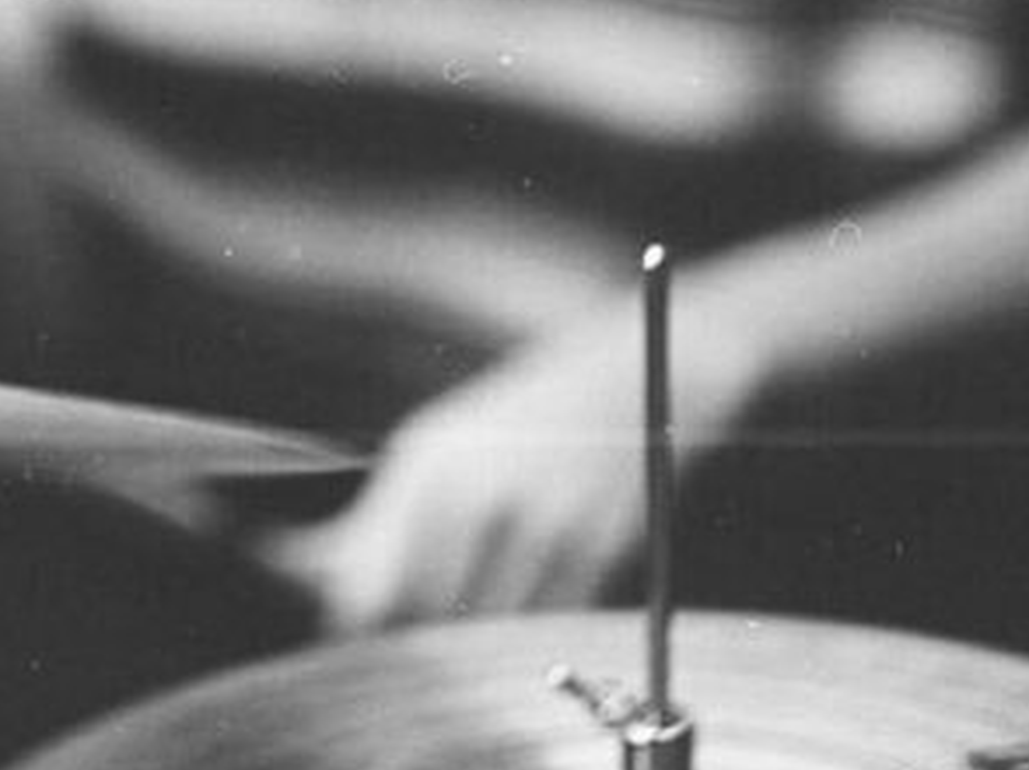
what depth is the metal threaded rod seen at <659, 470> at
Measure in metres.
0.839 metres
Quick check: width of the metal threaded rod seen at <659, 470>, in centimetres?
0.7 centimetres
